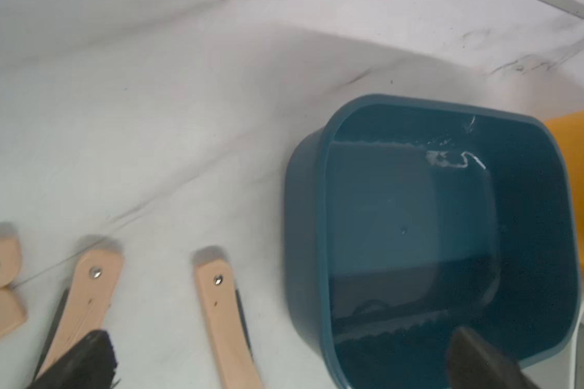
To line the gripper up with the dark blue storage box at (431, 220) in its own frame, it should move 13.9 cm to the right and 10.2 cm down.
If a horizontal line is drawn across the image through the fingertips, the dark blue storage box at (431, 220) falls above it.
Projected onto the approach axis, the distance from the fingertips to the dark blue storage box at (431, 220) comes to 18.1 cm.
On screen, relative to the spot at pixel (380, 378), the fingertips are higher.
